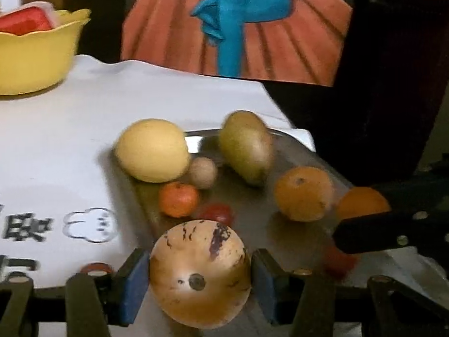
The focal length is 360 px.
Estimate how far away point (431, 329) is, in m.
0.062
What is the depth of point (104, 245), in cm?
24.3
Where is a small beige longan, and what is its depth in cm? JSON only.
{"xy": [202, 172], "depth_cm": 30.4}
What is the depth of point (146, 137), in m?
0.290
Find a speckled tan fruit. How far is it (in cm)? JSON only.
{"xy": [200, 262], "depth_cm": 15.1}
